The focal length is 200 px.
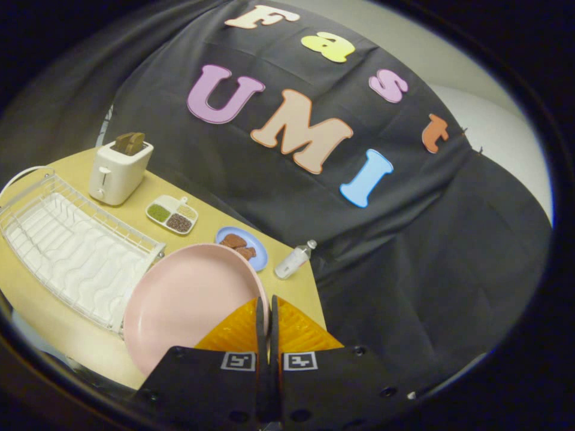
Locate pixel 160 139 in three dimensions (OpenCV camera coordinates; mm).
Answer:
(-544, -397, 671)

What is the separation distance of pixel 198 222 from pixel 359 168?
0.715m

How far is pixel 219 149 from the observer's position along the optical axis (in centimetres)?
74.7

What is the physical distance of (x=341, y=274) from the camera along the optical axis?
1056mm

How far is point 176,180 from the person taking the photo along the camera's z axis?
0.786m

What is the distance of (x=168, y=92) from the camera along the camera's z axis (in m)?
0.553

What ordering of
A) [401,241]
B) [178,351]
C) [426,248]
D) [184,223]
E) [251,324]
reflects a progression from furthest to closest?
[401,241]
[426,248]
[184,223]
[251,324]
[178,351]

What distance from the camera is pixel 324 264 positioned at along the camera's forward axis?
1022 millimetres

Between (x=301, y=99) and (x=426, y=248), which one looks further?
(x=426, y=248)

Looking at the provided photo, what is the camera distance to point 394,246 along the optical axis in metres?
0.949

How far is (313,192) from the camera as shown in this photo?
2.839 ft

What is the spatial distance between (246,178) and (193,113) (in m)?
0.409

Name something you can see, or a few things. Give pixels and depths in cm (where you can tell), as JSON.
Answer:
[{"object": "table", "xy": [218, 218], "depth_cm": 70.1}, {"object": "white dish rack", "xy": [74, 251]}]

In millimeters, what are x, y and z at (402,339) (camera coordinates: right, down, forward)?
(579, 662, 631)

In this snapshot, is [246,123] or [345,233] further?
[345,233]

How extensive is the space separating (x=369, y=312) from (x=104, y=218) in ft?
3.948

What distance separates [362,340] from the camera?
0.776 metres

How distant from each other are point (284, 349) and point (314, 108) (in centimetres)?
85.5
